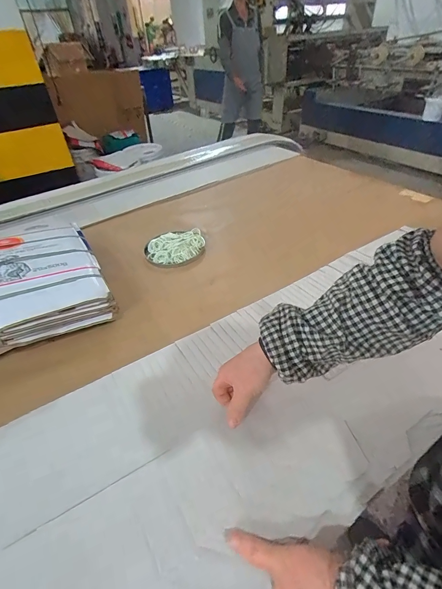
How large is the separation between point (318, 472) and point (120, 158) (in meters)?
1.903

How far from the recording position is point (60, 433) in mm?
459

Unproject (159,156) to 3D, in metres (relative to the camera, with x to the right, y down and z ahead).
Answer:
(-0.410, -0.920, 2.050)

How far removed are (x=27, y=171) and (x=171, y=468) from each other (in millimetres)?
1627

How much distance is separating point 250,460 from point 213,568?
0.381ft

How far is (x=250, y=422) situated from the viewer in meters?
0.438

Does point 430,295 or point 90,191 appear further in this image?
point 90,191

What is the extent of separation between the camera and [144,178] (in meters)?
1.168

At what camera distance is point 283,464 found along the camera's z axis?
1.309ft

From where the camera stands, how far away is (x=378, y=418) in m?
0.441

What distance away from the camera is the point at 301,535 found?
343 mm

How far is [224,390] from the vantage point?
45.1 cm

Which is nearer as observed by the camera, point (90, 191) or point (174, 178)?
point (90, 191)

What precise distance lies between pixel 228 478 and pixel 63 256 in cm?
56.2

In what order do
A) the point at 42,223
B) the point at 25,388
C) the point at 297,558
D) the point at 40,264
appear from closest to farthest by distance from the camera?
the point at 297,558 → the point at 25,388 → the point at 40,264 → the point at 42,223

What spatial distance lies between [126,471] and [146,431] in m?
0.059

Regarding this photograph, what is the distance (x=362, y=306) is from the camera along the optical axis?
355mm

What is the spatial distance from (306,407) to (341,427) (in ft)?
0.173

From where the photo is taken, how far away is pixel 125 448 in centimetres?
43.8

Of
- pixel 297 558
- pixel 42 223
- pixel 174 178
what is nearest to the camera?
pixel 297 558

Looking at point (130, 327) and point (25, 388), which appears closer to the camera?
point (25, 388)

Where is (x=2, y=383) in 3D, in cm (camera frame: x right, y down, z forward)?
(-38.7, 15.7, 54.7)

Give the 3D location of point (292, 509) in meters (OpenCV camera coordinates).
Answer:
(0.084, 0.252, 0.361)
